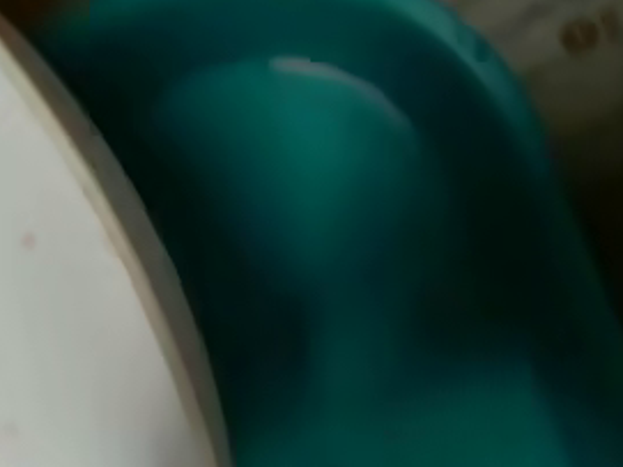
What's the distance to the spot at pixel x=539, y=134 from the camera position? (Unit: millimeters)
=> 119 mm.
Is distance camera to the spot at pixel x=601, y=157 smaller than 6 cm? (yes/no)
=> No.
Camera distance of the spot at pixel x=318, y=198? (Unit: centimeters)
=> 12.8 cm.
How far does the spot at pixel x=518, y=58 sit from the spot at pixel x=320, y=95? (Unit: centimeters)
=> 3.1 cm.
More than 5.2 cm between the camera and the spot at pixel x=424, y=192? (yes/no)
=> Yes.
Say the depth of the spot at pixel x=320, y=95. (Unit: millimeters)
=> 126 mm.
